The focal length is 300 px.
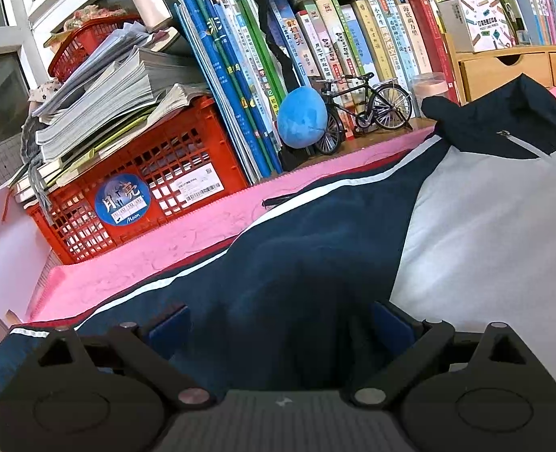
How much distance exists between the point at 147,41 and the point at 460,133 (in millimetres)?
370

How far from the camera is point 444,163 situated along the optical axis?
0.23m

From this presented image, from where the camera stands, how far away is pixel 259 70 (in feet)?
1.16

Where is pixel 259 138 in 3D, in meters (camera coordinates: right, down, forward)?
(-0.025, -0.117, 0.388)

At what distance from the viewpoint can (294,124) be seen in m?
0.35

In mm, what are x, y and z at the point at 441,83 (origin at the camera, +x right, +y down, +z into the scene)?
(240, -213, 360)

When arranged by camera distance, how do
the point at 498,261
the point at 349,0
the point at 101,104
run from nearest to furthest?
the point at 498,261 → the point at 101,104 → the point at 349,0

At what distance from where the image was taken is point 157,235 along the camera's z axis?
0.38m

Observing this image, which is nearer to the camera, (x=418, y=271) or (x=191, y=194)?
(x=418, y=271)

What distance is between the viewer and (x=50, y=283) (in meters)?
0.38

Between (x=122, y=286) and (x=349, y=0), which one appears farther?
(x=349, y=0)

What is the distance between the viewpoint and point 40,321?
0.30 meters

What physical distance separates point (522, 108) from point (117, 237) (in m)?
0.56

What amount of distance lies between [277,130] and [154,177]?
0.18 m

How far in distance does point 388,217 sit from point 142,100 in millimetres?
266

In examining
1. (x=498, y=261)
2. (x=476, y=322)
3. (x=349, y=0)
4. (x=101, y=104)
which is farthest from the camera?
(x=349, y=0)

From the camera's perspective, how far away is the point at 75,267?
1.334 ft

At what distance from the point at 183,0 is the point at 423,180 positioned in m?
0.36

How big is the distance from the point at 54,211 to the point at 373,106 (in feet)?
1.67

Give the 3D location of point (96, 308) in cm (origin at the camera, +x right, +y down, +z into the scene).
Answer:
(-19.3, 8.6, 26.7)

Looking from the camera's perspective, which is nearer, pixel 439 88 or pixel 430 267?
pixel 430 267

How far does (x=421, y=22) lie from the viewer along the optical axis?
33.7cm

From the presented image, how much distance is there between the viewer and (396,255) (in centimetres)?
16.9
